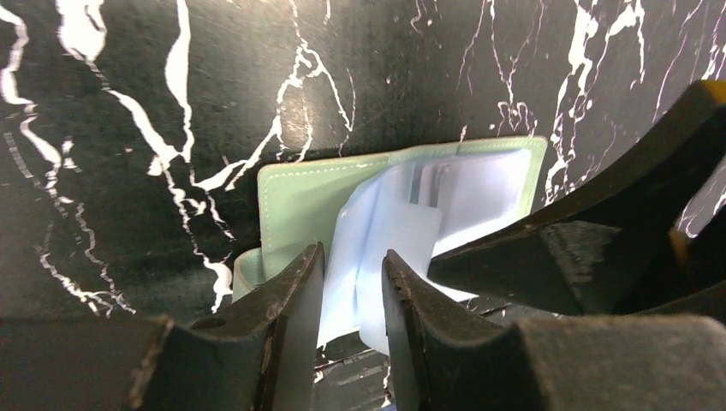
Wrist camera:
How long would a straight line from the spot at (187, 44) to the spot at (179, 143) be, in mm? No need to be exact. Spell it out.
Thirty-five millimetres.
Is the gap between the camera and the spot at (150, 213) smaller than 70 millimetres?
No.
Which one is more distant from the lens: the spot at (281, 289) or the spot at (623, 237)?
The spot at (623, 237).
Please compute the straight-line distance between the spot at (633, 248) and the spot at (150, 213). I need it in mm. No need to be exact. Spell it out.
One hundred eighty-one millimetres.
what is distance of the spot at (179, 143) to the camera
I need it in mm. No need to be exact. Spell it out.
One hundred thirty-eight millimetres.
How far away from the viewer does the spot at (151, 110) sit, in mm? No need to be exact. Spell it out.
One hundred twenty-nine millimetres.
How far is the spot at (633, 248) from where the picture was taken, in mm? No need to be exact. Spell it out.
One hundred thirty-one millimetres.
